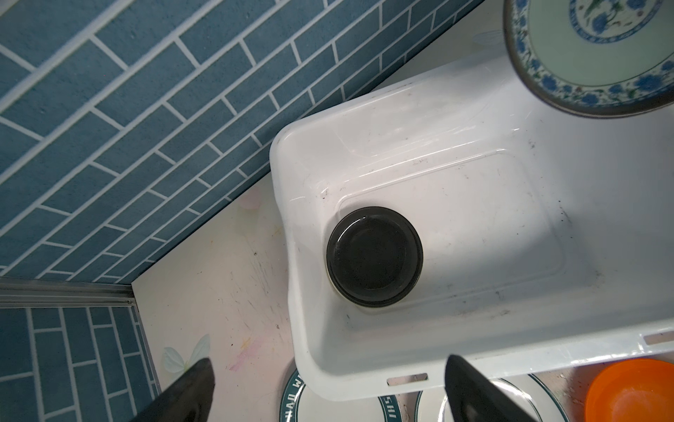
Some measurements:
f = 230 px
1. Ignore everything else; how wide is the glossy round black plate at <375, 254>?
About 149 millimetres
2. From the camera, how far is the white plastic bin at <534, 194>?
About 364 millimetres
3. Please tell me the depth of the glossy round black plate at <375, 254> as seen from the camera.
About 384 millimetres
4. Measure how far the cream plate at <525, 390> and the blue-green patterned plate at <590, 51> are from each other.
About 352 millimetres
